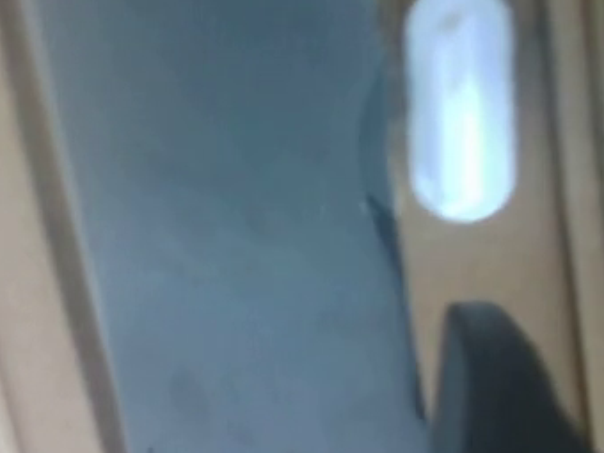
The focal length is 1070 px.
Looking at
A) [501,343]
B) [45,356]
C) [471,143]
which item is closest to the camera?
[501,343]

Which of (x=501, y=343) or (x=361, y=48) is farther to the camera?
(x=361, y=48)

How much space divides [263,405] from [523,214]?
7.0 centimetres

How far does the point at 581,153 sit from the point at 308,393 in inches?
2.90

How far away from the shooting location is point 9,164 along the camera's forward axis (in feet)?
0.684

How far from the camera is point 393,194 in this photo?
0.597ft

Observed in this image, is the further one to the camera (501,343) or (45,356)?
(45,356)

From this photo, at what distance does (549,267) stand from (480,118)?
27 mm

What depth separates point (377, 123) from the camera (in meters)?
0.179

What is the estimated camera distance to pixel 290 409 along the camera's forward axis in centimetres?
21.2

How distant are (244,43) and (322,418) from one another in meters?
0.075

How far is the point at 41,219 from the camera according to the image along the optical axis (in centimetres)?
21.2

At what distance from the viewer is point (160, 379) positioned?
0.720 feet

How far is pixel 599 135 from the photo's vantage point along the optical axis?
163mm

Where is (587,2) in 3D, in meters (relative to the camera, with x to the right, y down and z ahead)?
(0.040, -0.032, 0.156)

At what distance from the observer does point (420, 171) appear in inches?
6.80

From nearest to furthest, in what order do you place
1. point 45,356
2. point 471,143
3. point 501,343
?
point 501,343 → point 471,143 → point 45,356

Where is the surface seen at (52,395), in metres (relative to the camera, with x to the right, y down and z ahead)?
(-0.053, 0.036, 0.228)

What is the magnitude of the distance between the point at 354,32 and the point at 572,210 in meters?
0.044

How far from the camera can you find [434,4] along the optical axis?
162 mm

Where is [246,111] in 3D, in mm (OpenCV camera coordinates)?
(-10, -20, 188)
